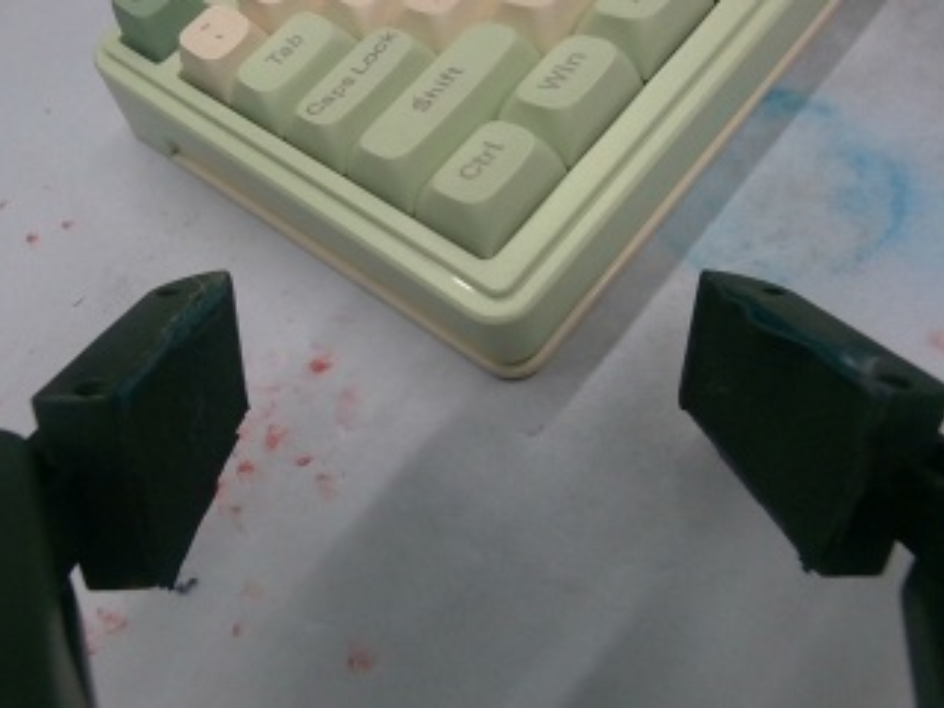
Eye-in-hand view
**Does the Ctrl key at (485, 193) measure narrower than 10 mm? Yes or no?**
No.

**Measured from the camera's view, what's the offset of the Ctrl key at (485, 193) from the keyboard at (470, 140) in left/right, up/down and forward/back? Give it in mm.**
Right by 2 mm, down by 11 mm and back by 7 mm.

